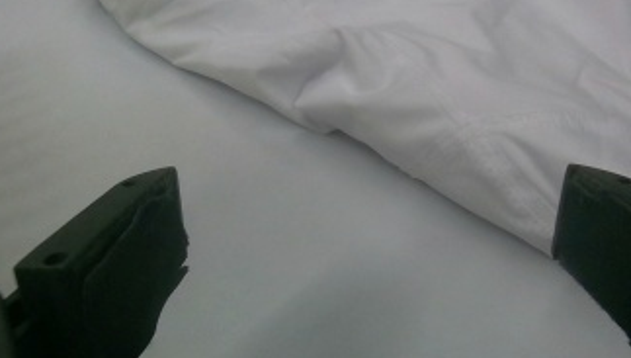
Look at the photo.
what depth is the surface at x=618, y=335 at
Roughly 0.126 meters.

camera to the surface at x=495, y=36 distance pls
Roughly 0.208 meters.

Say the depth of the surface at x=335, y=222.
Roughly 0.156 meters.

